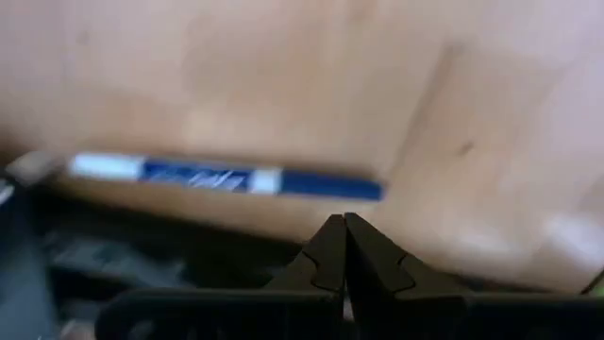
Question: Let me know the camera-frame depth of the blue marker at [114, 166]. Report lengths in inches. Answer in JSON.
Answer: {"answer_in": 4.8}

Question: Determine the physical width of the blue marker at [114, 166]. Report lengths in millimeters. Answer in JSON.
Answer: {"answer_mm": 11}

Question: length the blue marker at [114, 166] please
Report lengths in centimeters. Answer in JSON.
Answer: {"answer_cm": 13.4}

